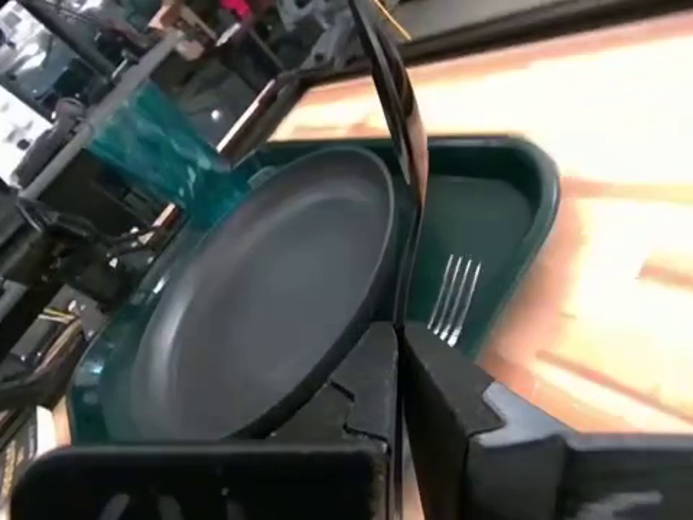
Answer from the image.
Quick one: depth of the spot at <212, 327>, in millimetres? It's roughly 390 mm from the lens.
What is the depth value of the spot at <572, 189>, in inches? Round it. Depth: 10 in.
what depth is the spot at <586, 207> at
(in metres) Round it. 0.24 m, roughly.
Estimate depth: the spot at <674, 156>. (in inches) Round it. The spot at <674, 156> sits about 9 in away.
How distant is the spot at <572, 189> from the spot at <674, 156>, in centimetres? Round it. Looks like 5 cm.
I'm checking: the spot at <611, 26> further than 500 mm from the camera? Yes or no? no
